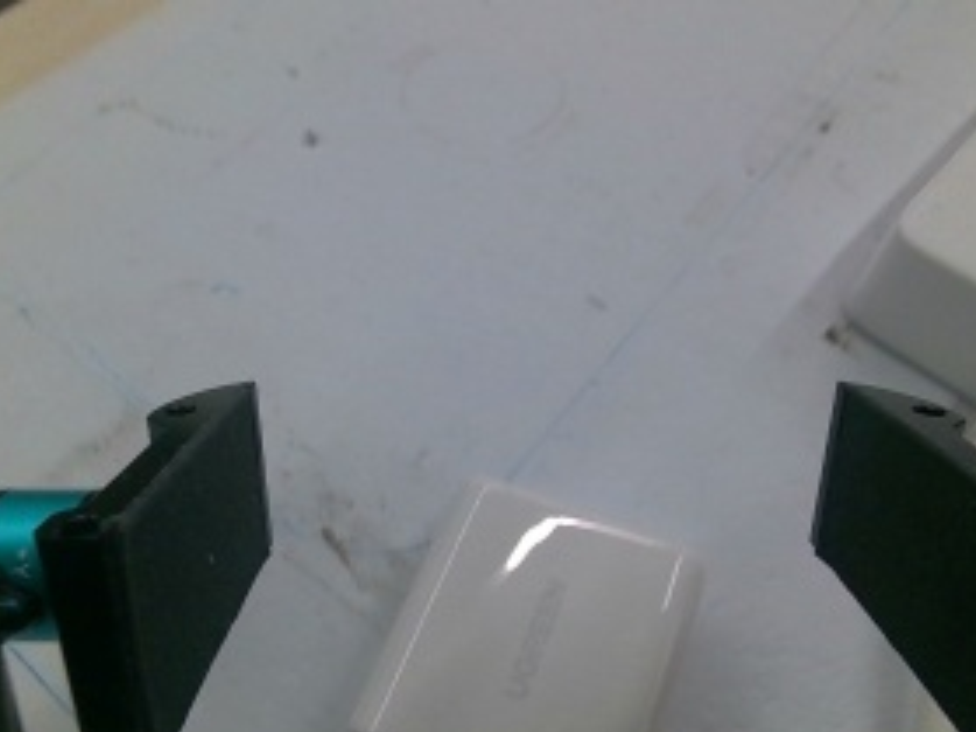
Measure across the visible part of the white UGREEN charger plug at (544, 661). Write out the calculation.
True size ~ 4.3 cm
Edges: (403, 610), (657, 702)
Size in the image = sqrt((657 - 403)**2 + (702 - 610)**2) = 270 px
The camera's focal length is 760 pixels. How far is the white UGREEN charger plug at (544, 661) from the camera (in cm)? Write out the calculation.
Distance from the camera = focal length * true size / size in the image = 760 * 4.3 / 270 = 12.1 cm
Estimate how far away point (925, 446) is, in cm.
8.5
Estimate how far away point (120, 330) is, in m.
0.19
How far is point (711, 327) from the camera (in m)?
0.19
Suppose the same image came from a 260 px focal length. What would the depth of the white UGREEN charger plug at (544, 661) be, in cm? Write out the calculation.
Distance from the camera = focal length * true size / size in the image = 260 * 4.3 / 270 = 4.1 cm
